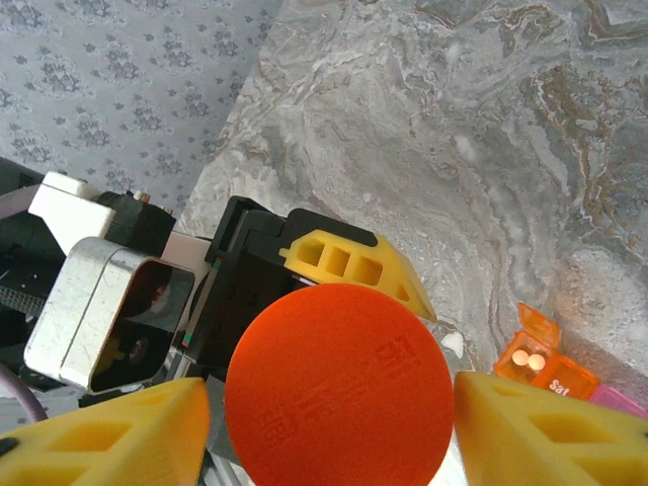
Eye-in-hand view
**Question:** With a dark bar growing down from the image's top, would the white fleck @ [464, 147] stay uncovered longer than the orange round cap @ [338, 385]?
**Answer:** no

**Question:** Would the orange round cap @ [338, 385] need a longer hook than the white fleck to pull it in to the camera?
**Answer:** no

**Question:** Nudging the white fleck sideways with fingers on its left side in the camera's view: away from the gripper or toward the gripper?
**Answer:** away from the gripper

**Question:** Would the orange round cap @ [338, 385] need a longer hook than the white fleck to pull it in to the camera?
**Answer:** no

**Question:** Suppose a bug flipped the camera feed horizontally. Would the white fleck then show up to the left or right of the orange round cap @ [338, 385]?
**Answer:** left

